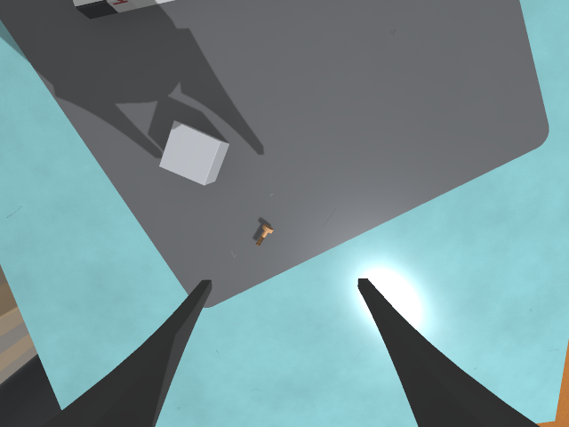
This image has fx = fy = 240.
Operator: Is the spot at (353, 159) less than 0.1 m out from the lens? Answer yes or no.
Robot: No
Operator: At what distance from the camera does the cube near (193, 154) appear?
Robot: 0.164 m
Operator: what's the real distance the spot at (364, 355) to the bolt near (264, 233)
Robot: 0.166 m
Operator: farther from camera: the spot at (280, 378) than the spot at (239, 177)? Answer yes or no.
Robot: Yes
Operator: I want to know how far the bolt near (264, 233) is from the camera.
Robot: 0.205 m
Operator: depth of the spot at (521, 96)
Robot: 0.194 m
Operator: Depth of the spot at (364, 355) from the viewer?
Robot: 0.247 m
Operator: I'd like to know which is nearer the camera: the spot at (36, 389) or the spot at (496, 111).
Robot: The spot at (496, 111)
